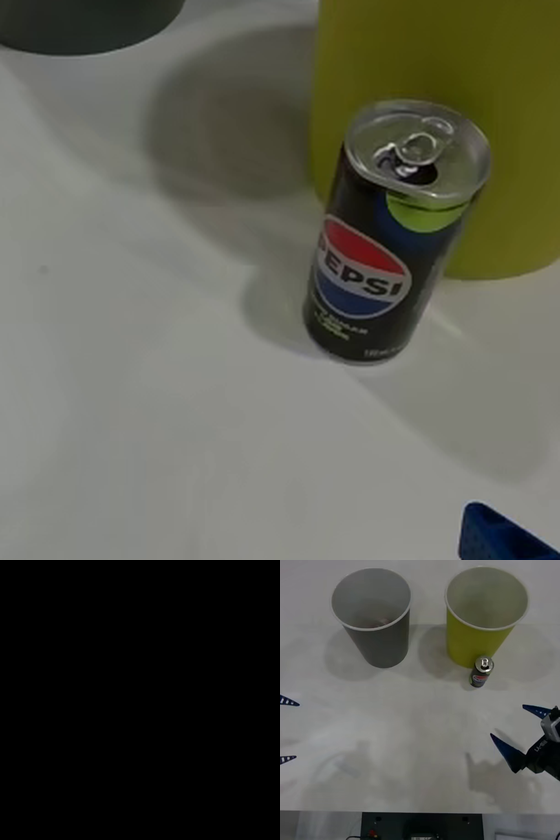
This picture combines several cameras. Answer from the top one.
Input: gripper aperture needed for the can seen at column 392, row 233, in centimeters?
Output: 4.8cm
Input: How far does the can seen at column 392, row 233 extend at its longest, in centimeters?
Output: 11.2cm
